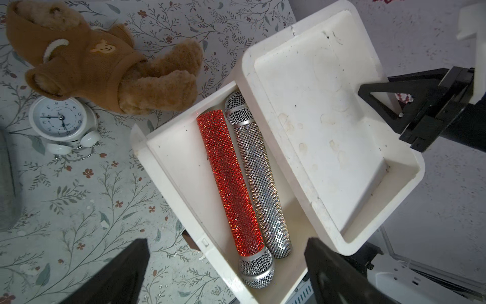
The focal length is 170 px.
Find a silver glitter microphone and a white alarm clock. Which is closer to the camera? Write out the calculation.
Silver glitter microphone: pixel (270, 220), depth ≈ 24.2 cm
White alarm clock: pixel (64, 121), depth ≈ 28.8 cm
Compare the depths: 24.2 < 28.8
Closer: silver glitter microphone
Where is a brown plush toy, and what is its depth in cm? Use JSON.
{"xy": [86, 62], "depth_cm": 27.3}
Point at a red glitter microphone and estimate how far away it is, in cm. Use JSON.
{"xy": [257, 268], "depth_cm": 21.9}
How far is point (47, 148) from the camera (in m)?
0.28
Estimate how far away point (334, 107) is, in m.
0.25
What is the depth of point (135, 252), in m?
0.08
